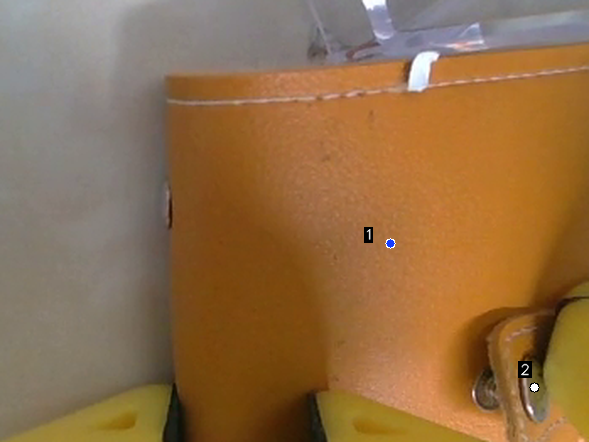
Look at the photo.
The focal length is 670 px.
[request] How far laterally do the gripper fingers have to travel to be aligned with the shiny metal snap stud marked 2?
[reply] Right by 4.4cm
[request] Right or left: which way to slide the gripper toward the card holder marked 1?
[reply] Right
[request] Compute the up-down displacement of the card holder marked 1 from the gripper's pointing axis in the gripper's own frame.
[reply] Up by 2.6cm
